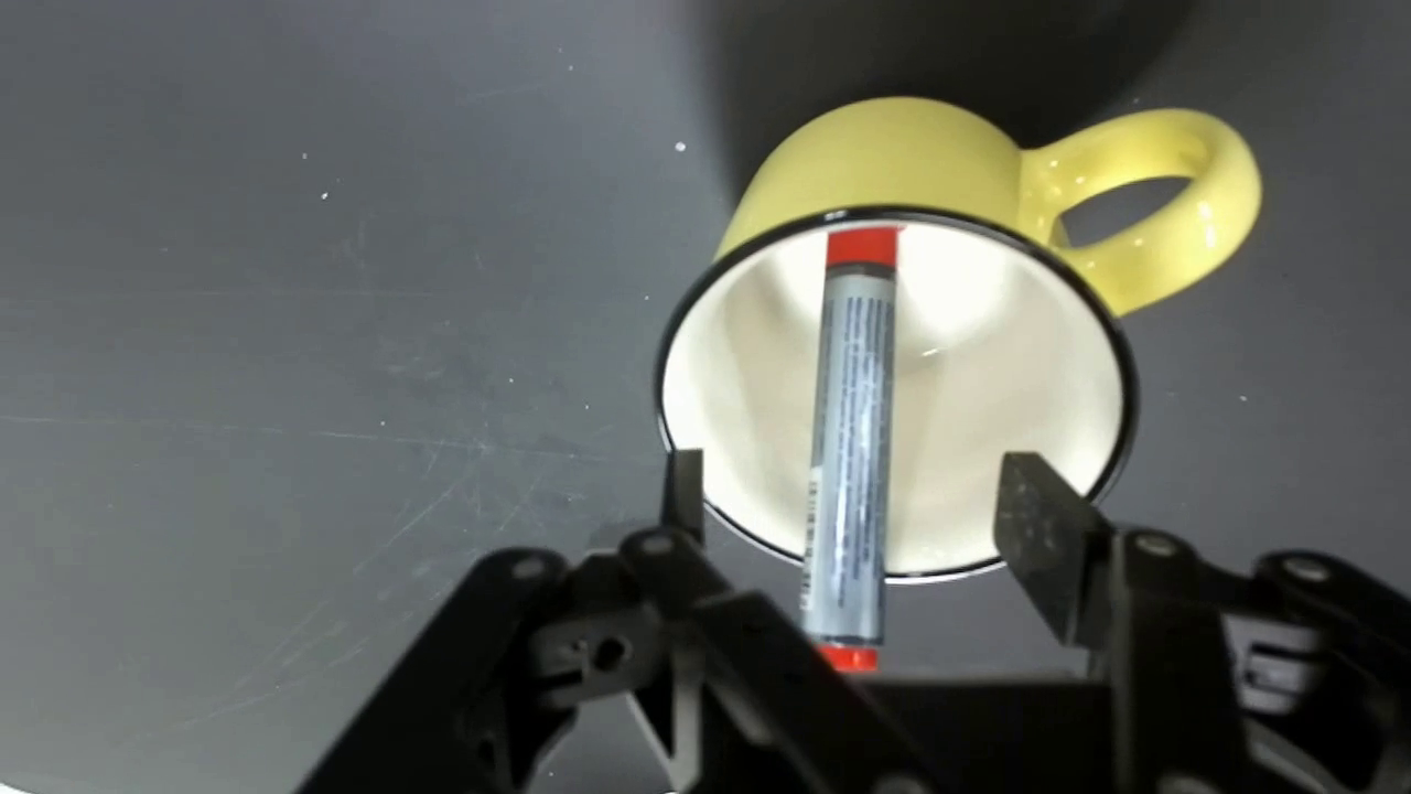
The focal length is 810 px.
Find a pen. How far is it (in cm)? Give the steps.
Location: (850, 441)
Edge pixels: (812, 446), (889, 449)
Apparent span = sqrt((889 - 812)^2 + (449 - 446)^2) = 77 px
Actual span ≈ 1.7 cm
Distance from the camera = focal length * actual span / apparent span = 810 * 1.7 / 77 = 17.9 cm
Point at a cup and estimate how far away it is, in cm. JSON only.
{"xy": [881, 164], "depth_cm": 16.5}
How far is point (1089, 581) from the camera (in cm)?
12.9
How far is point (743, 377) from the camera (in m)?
0.19
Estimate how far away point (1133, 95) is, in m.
0.21
